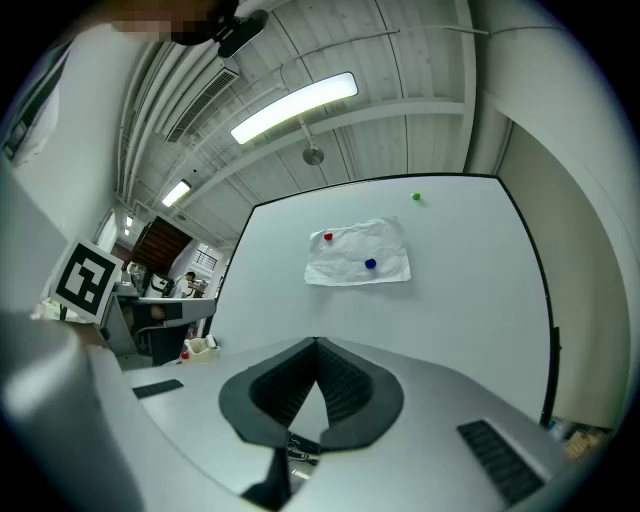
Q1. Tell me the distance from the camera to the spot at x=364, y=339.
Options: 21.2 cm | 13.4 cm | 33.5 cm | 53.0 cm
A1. 33.5 cm

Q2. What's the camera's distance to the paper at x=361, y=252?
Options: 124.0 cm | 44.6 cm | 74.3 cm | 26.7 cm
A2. 44.6 cm

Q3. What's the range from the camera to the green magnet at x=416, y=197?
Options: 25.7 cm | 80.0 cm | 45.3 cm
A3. 45.3 cm

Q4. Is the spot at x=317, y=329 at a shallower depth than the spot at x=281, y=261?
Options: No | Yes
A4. Yes

